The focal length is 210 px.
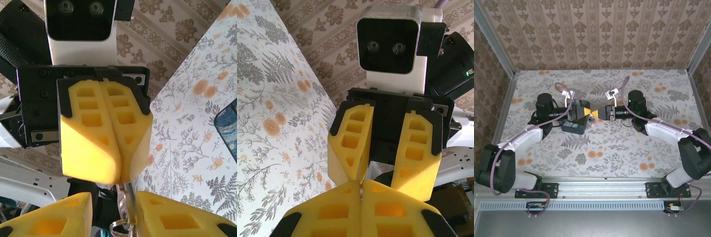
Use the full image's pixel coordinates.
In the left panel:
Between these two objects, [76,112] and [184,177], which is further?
[184,177]

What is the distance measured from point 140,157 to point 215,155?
0.29 m

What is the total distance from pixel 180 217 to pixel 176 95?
49.3 cm

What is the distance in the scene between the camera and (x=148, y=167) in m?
0.50

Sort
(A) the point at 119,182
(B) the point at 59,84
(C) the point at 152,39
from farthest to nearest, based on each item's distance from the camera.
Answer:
1. (C) the point at 152,39
2. (B) the point at 59,84
3. (A) the point at 119,182

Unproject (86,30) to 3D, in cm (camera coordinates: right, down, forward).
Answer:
(-2.1, -5.8, 13.9)

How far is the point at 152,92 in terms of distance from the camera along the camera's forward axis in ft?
2.33

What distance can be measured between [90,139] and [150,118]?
3.7 centimetres

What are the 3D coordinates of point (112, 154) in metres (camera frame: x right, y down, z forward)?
(-0.003, 0.016, 0.092)

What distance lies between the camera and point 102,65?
0.538 ft

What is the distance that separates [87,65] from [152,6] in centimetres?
52.8

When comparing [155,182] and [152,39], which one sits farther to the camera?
[152,39]

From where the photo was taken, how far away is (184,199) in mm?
366

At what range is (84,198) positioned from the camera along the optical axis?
82 millimetres

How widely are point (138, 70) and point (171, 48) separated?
20.90 inches

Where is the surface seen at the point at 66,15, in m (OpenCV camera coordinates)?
(-0.032, -0.064, 0.129)

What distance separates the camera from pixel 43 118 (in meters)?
0.16

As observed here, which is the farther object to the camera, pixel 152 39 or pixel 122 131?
pixel 152 39

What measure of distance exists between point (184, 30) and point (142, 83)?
544 millimetres

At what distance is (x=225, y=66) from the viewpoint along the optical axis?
43.9 cm

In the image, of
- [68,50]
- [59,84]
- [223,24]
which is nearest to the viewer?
[59,84]

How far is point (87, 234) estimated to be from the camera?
0.08m

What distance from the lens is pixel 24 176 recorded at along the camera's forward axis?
15.79 inches
